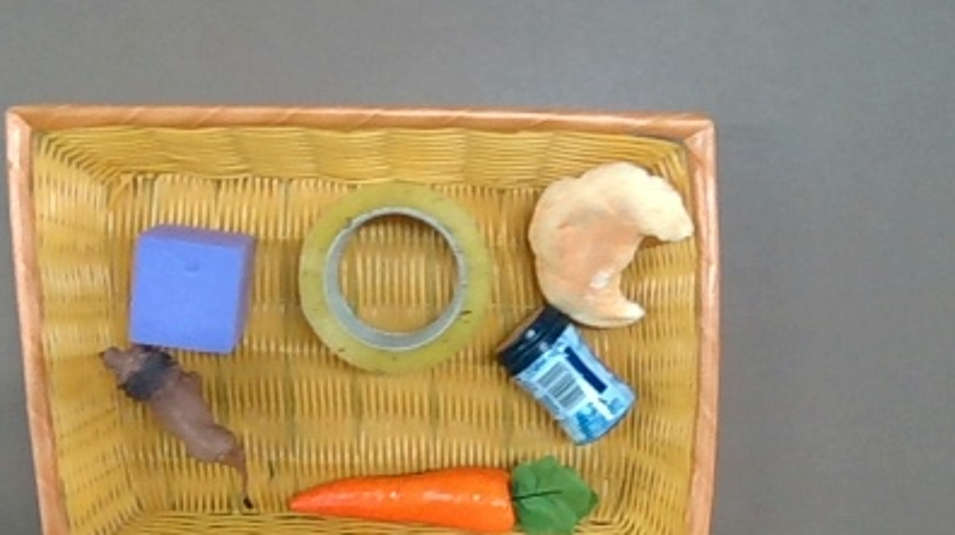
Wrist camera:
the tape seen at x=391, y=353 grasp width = 11.0 centimetres
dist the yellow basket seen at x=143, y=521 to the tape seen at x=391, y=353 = 20.0 centimetres
